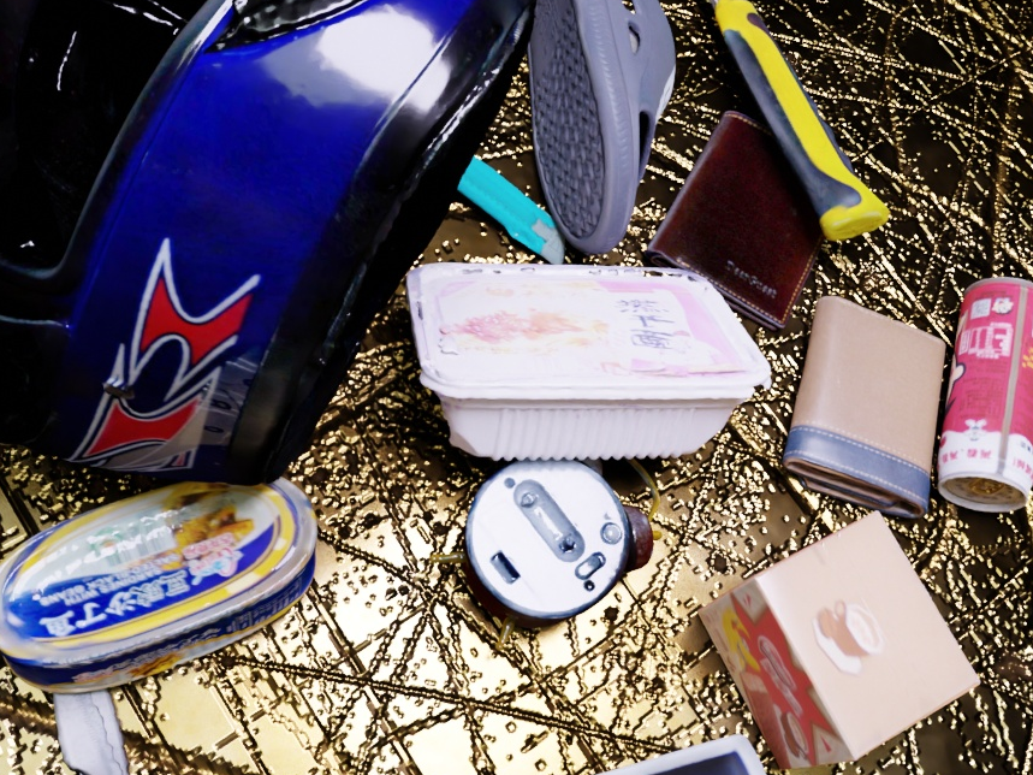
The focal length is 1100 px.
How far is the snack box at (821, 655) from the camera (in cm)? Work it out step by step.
Opposite edges: (746, 702), (930, 595)
Real size ≈ 10.6 cm
Size in pixels = √((930 − 746)² + (702 − 595)²) = 213 px
Depth = focal length × real size ÷ size in pixels = 1100 × 10.6 ÷ 213 = 54.7 cm
